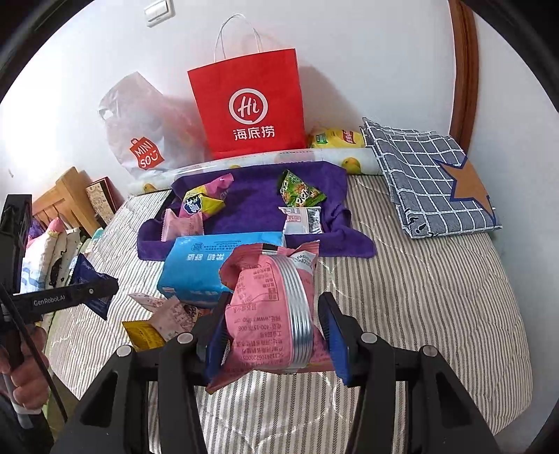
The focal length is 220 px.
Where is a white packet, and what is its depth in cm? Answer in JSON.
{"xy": [302, 220], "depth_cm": 31.7}
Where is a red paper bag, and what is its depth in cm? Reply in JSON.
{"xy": [250, 108], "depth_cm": 38.7}
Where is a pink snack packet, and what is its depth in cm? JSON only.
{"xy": [269, 311], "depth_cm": 8.9}
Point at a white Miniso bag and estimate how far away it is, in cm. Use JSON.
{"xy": [140, 140], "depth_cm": 40.3}
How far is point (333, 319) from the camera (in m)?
0.089
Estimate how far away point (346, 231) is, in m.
0.281
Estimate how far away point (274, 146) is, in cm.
44.9
